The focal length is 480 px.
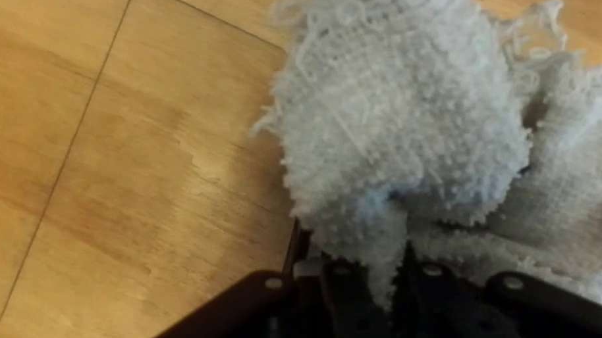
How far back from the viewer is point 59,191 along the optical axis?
28.0 centimetres

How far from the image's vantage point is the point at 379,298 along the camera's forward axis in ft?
0.461

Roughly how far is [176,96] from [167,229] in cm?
7.8

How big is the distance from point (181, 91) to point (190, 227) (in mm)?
80

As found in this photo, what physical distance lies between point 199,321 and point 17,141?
234 mm

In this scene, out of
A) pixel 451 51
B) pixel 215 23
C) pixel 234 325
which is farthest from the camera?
pixel 215 23

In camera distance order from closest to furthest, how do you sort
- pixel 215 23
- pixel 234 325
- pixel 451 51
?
pixel 234 325 → pixel 451 51 → pixel 215 23

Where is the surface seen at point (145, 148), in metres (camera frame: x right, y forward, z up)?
(-0.092, 0.279, 0.012)

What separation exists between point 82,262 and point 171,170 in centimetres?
7.8

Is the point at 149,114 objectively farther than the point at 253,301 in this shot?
Yes

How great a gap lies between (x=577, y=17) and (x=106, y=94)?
10.54 inches

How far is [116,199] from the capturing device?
0.280m

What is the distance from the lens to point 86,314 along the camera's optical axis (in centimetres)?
28.2

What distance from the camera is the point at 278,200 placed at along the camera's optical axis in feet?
0.921

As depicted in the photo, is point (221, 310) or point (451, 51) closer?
point (221, 310)

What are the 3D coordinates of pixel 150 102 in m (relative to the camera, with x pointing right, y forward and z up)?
(-0.088, 0.278, 0.039)

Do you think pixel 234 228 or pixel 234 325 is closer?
pixel 234 325

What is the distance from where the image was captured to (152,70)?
0.278 metres

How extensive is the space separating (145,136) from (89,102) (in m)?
0.039

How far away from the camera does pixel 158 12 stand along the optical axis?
0.909 ft

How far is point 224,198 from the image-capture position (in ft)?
0.919

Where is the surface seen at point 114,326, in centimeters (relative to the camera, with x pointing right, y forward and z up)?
(-11.2, 28.3, -9.5)

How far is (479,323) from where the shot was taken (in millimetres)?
99
